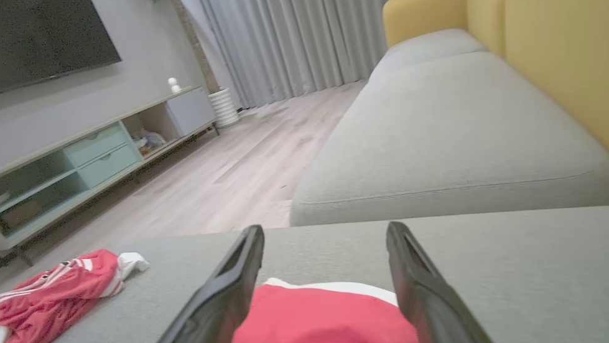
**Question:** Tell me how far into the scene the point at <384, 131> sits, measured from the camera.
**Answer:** About 27.9 in.

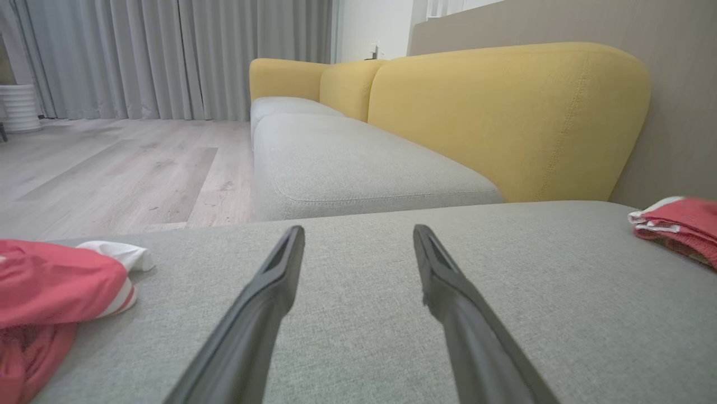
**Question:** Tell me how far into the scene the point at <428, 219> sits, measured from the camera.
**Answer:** About 13.8 in.

